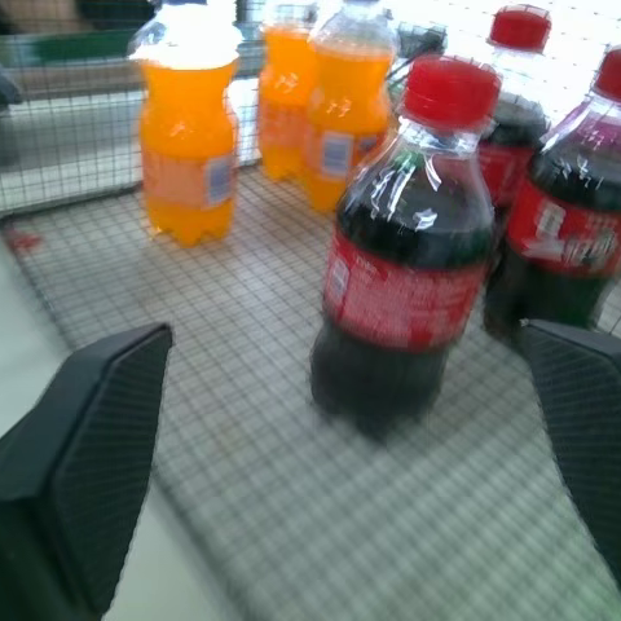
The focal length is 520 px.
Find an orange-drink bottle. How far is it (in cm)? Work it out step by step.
Position in the image: (188, 119)
Endpoints: (140, 121), (236, 124)
Span in the image = √((236 − 140)² + (124 − 121)²) = 96 px
True span ≈ 5.9 cm
Distance = focal length × true span ÷ span in the image = 520 × 5.9 ÷ 96 = 32.0 cm
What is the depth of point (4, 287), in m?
0.296
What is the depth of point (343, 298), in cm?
21.4
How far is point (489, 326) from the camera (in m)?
0.288
